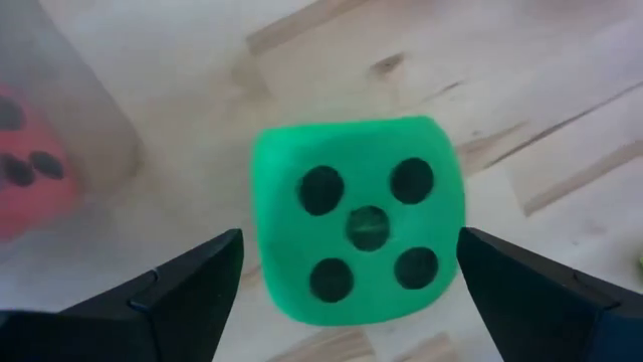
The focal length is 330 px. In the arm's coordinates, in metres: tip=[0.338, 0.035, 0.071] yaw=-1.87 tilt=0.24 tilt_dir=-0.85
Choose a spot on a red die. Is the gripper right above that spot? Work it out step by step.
Red die: pixel (38, 186)
Going straight down, the gripper lands at: (324, 195)
Offset right in the image ≈ -0.130 m
Offset up in the image ≈ 0.014 m
Image right, in the arm's axes = (cos(yaw), sin(yaw)) = (cos(-1.87), sin(-1.87)) = (-0.295, -0.956)
Image up, in the arm's axes = (-sin(yaw), cos(yaw)) = (0.956, -0.295)
Move = offset right × image right + offset up × image up = -0.130 × (-0.295, -0.956) + 0.014 × (0.956, -0.295) = (0.052, 0.120) m
Goal = tip + move = (0.338, 0.035) + (0.052, 0.120) = (0.390, 0.155) m
Length of the move = √(0.052² + 0.120²) = 0.131 m
Lined up (within 0.02 m)? 0.131 ≥ 0.02, so no
